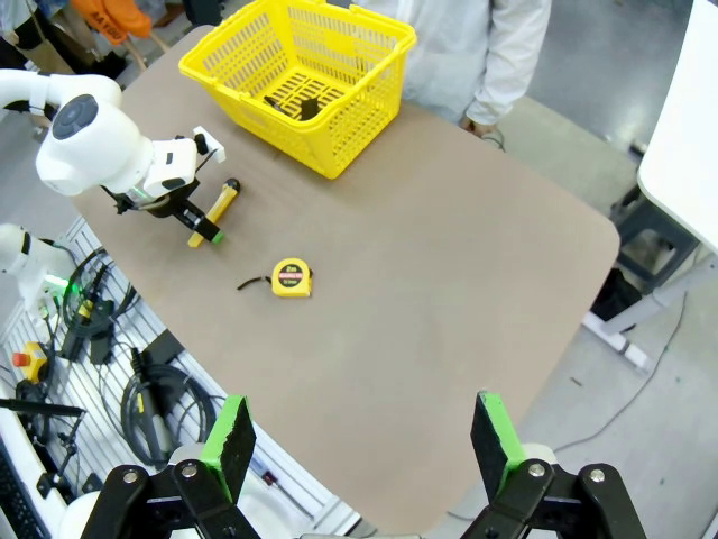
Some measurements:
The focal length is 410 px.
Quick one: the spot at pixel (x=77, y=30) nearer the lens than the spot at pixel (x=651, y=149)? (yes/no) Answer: no
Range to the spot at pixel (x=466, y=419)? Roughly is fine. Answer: 0.52 m
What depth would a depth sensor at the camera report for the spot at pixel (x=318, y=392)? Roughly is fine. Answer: 0.57 m
